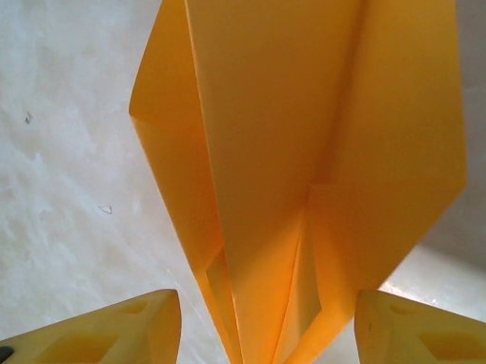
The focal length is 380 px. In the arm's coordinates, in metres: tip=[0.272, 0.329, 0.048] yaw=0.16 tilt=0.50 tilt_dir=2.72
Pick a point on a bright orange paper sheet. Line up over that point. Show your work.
Bright orange paper sheet: pixel (296, 111)
Spot straight below the gripper: (282, 291)
Error right in the picture: about 0.007 m
Error up in the picture: about 0.050 m
Picture right, in the arm's axes = (cos(yaw), sin(yaw)) = (cos(0.16), sin(0.16)) = (0.987, 0.159)
Picture up, in the arm's axes = (-sin(yaw), cos(yaw)) = (-0.159, 0.987)
Move = error right * picture right + error up * picture up = 0.007 * (0.987, 0.159) + 0.050 * (-0.159, 0.987) = (-0.001, 0.050) m
New position = tip + move = (0.272, 0.329) + (-0.001, 0.050) = (0.271, 0.379) m
Distance to move = sqrt((-0.001)^2 + 0.050^2) = 0.050 m
Lined up before the move (within 0.02 m)? 0.050 >= 0.02, so no
